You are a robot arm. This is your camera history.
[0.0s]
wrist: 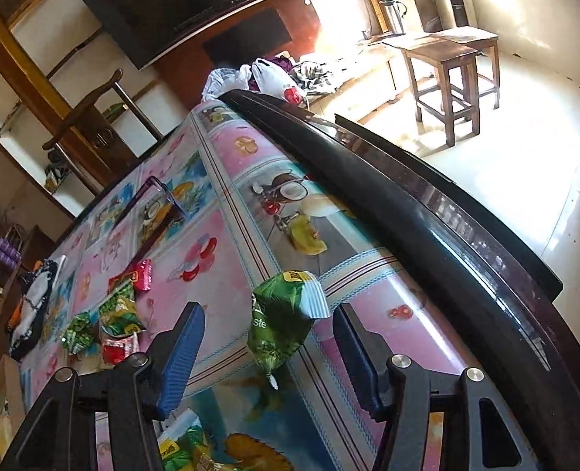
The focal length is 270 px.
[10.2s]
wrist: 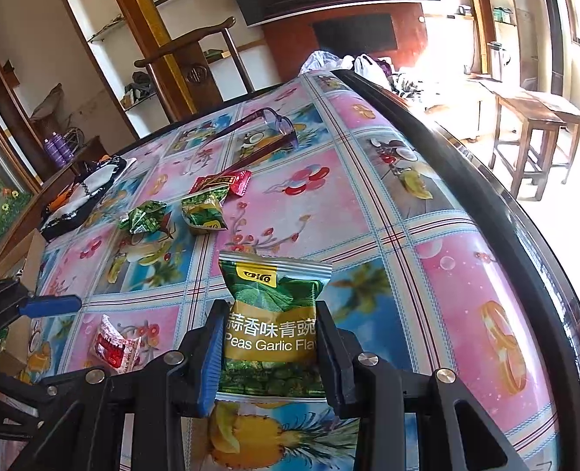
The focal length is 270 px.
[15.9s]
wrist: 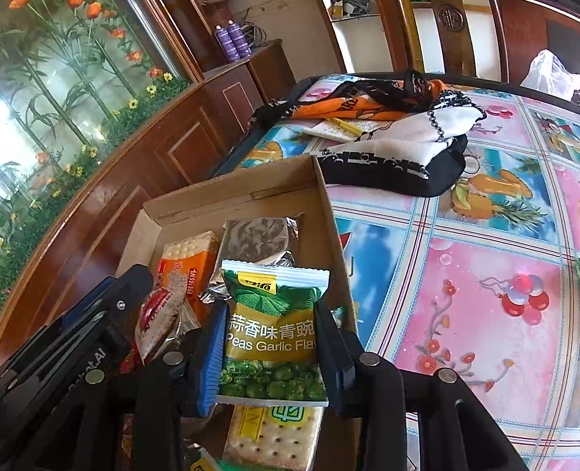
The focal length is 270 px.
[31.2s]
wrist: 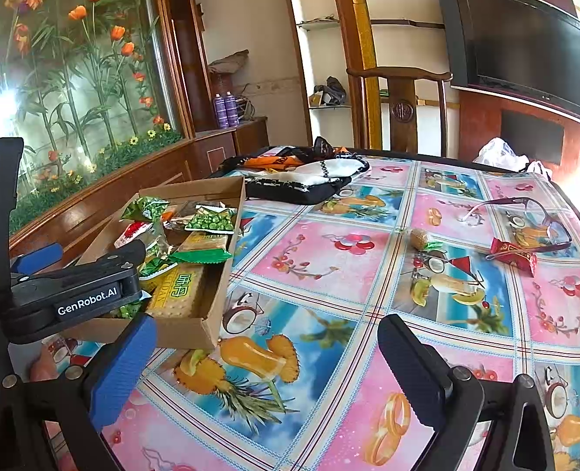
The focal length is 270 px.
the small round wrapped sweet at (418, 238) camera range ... 27.5 centimeters
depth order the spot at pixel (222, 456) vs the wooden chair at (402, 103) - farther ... The wooden chair at (402, 103)
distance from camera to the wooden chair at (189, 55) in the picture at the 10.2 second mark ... 86.5 centimeters
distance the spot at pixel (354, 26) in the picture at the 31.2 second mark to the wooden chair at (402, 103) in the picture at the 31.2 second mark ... 62.4 centimeters
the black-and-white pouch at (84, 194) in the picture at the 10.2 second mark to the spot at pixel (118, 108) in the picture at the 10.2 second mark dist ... 113.8 centimeters
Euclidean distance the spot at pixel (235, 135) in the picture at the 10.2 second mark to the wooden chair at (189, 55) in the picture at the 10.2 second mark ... 81.9 centimeters
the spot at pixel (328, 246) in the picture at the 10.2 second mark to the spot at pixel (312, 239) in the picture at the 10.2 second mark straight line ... 1.5 centimeters
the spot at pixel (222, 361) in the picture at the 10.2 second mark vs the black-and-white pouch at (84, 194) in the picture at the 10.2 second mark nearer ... The spot at pixel (222, 361) in the picture at the 10.2 second mark
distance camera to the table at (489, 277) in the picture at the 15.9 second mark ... 15.7 centimeters
